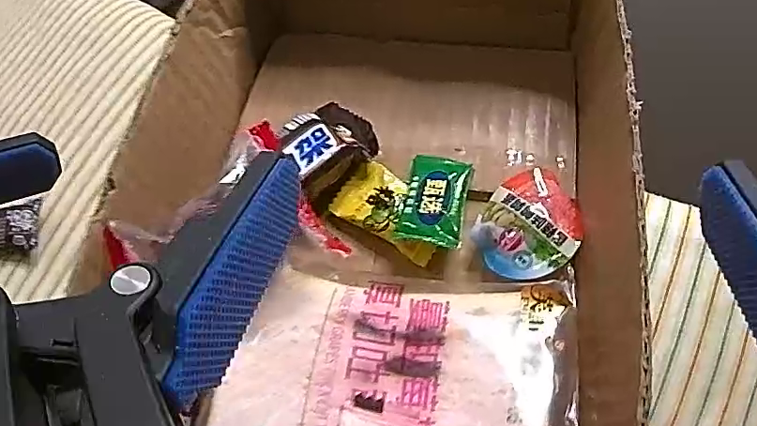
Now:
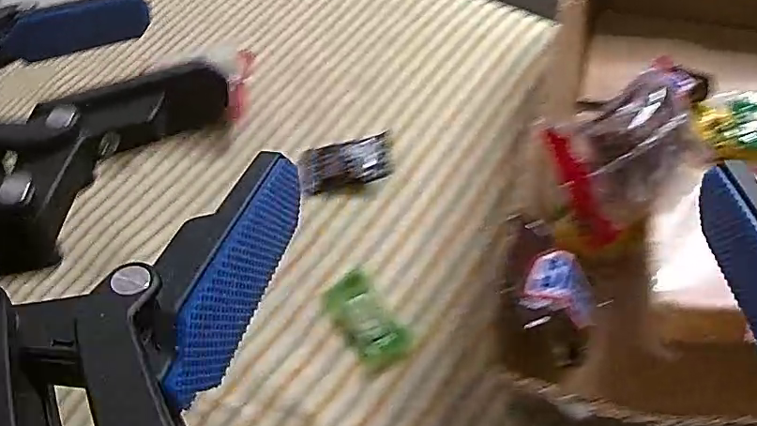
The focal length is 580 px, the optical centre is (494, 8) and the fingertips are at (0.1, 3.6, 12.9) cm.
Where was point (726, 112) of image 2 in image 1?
[402, 176]
